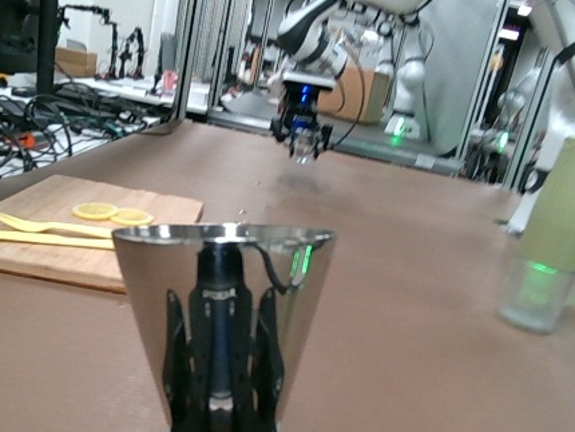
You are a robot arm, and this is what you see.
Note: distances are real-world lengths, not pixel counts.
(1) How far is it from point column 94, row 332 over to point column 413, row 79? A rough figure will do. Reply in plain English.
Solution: The distance is about 276 cm.
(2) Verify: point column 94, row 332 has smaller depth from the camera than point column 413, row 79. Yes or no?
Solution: Yes.
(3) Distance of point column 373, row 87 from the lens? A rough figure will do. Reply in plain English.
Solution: It's about 327 cm away.
